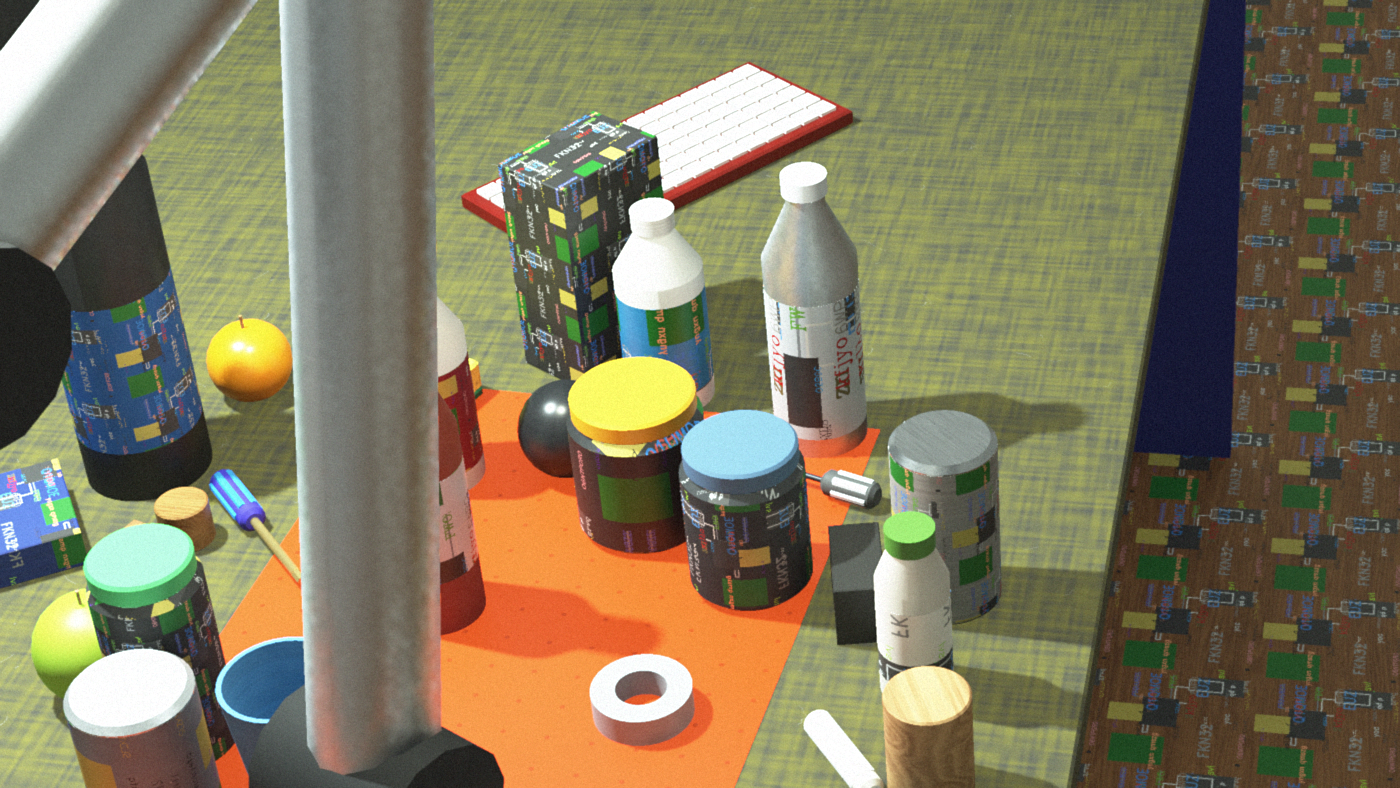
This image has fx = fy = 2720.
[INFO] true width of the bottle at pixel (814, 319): 6 centimeters
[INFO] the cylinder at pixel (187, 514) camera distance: 180 centimeters
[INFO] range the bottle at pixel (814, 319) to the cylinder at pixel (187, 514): 43 centimeters
